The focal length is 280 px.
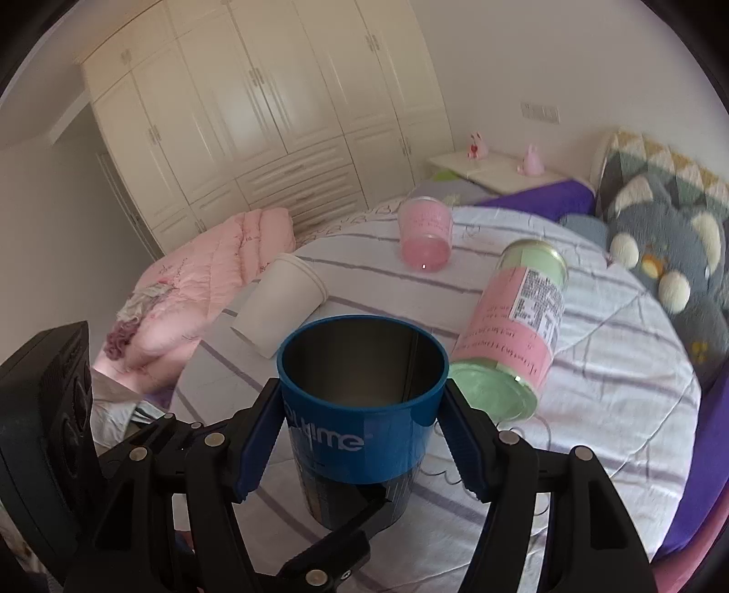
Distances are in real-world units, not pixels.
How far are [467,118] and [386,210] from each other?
2.921ft

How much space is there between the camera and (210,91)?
3.918 ft

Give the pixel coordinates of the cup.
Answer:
(364, 410)

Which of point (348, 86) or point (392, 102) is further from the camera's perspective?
point (392, 102)

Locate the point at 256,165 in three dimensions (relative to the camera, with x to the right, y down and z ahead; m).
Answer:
(-0.681, -0.976, 1.599)

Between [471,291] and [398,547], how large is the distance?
0.23 meters

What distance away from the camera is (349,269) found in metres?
0.35

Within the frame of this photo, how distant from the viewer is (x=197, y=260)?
1.06 meters

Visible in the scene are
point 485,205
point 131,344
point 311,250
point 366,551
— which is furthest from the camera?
point 131,344

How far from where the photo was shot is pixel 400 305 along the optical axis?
277 mm

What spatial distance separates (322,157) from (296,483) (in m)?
1.91

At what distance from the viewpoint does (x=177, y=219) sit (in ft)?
5.42

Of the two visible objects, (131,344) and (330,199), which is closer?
(131,344)

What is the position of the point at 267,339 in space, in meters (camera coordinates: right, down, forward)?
(-0.087, 0.026, 0.256)

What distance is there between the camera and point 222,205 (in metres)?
1.70

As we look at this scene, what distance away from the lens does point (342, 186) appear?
182.5 centimetres

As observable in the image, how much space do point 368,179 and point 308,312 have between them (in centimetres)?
181.1

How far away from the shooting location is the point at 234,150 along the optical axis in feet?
4.92
